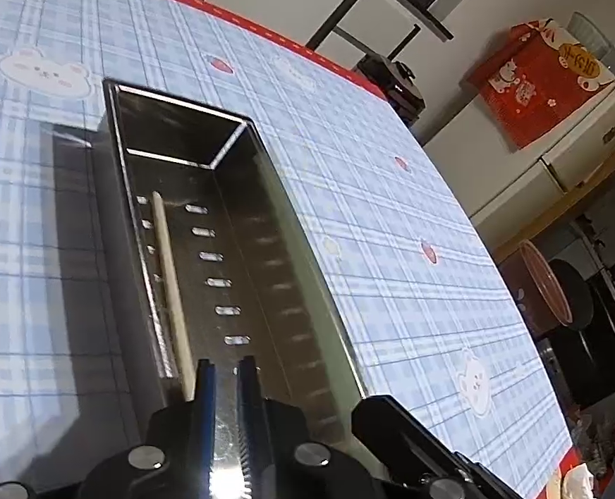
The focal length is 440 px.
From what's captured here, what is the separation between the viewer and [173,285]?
192 mm

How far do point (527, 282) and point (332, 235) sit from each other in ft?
2.803

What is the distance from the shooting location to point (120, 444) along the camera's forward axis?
136mm

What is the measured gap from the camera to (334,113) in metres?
0.495

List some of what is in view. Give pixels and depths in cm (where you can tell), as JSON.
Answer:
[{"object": "long steel utensil box", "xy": [259, 266], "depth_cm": 23.0}, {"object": "beige chopstick", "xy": [169, 280]}]

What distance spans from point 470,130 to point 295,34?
897mm

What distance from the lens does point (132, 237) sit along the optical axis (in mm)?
144

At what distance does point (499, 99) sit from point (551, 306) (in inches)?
43.33

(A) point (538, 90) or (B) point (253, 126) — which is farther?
(A) point (538, 90)

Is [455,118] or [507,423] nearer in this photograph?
[507,423]

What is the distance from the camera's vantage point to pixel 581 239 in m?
3.026

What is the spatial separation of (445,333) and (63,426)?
0.308m

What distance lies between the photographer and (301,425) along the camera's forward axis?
9.0 centimetres

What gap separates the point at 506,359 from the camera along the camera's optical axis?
424mm

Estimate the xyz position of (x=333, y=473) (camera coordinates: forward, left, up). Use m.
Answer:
(0.073, -0.006, -0.041)

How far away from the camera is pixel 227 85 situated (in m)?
0.363

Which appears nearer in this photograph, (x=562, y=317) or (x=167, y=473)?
(x=167, y=473)

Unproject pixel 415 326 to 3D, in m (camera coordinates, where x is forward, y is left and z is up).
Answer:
(0.326, -0.084, -0.058)
